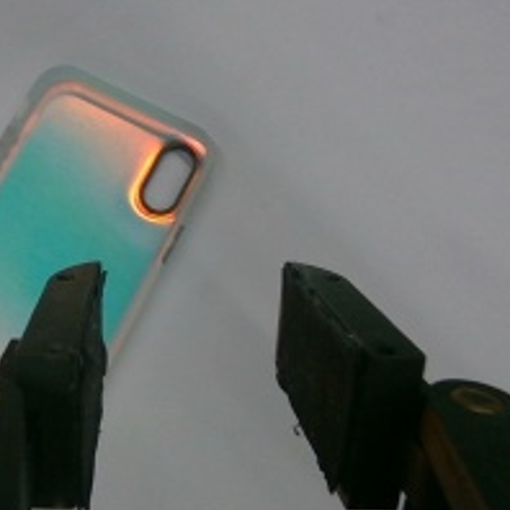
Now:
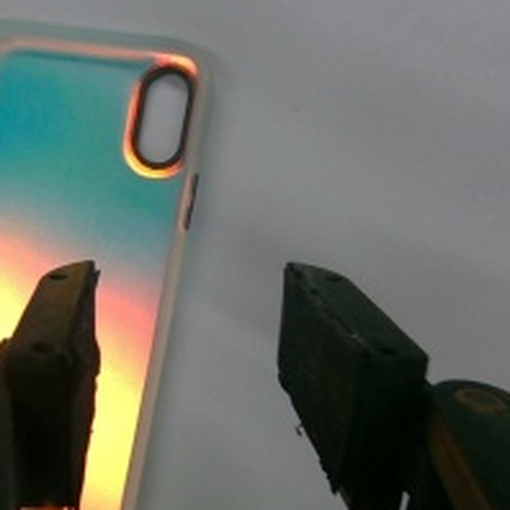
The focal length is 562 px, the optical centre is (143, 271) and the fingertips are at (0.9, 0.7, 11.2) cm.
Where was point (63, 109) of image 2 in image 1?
[94, 147]
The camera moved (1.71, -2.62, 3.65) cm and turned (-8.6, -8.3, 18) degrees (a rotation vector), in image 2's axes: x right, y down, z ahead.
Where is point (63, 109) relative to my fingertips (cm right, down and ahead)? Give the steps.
Match in image 1: (94, 147)
Lens distortion: small
Corrected for the turn = (94, 147) rotated by (8.6, 8.3, -18) degrees = (123, 67)
Parallax in x = 123 - 63 = 60 px
Pixels from centre = 123 - 143 = -20 px
Depth = (focal length · move right - pixels from centre · move ahead) / parallax = (562 · 1.71 - (-20) · 3.65) / 60 = (961.02 - (-73)) / 60 = 1034.02 / 60 = 17.2 cm
Right of the camera = (x - centre x) · depth / focal length = (63 - 143) · 17.2 / 562 = -2.4 cm
Down from the camera = (y - centre y) · depth / focal length = (109 - 271) · 17.2 / 562 = -5.0 cm
From the fingertips = (right, down, depth) - fingertips = (-2.4, -5.0, 17.2) - (0.9, 0.7, 11.2) = (-3.3, -5.7, 6.0) cm
Would closing now pinch that exact spot? no
